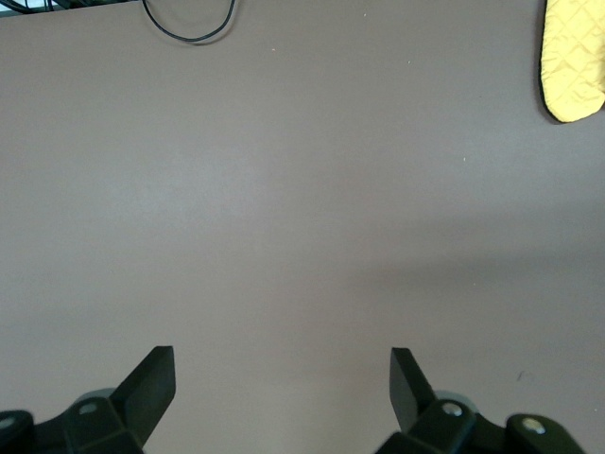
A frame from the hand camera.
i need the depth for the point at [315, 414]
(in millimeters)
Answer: Approximately 634 millimeters.
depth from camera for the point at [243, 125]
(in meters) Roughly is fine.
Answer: Approximately 0.60 meters.
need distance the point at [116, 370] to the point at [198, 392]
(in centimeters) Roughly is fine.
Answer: Approximately 15 centimeters.
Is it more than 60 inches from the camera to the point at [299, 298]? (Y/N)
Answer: N.
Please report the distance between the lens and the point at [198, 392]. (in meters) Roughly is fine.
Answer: Approximately 0.64 meters.
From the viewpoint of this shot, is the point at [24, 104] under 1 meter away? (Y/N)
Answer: Y.
